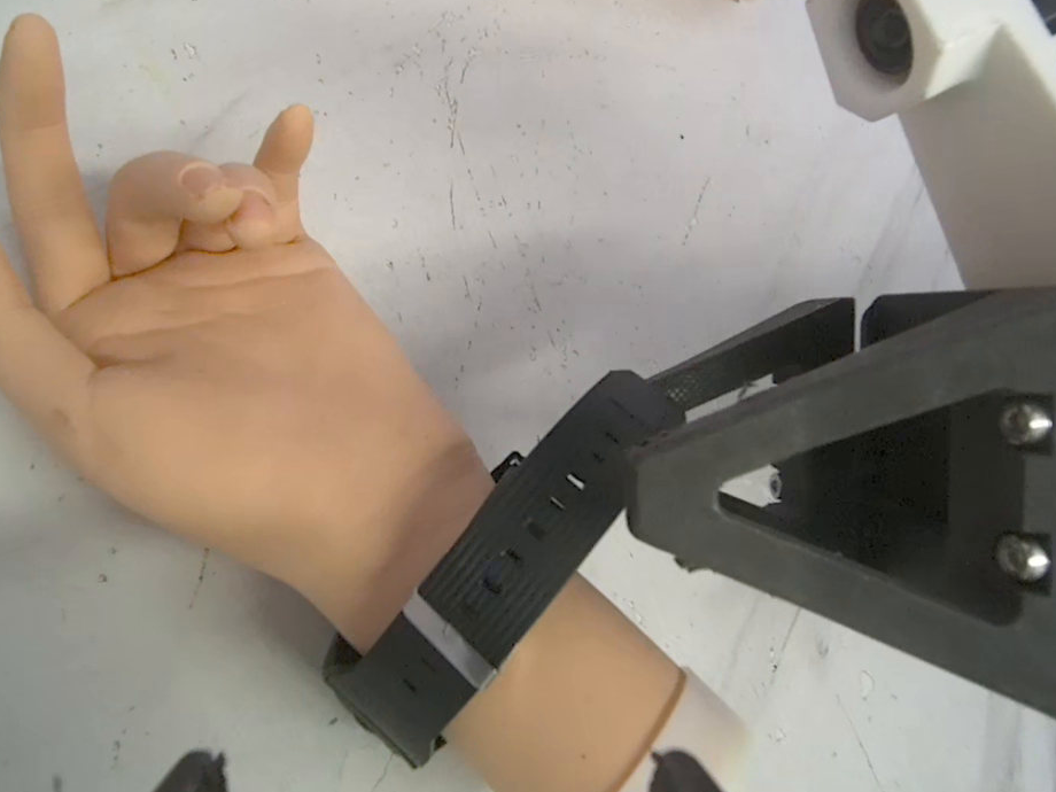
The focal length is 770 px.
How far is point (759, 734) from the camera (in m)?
0.261
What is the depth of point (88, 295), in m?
0.192
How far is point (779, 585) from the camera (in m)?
0.137
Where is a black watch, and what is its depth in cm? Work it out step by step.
Position in the image: (507, 565)
Opposite edges: (362, 725), (635, 374)
Size in the image = √((635 - 362)² + (725 - 374)²) = 445 px
Real size ≈ 9.5 cm
Depth = focal length · real size / size in the image = 770 · 9.5 / 445 = 16.4 cm
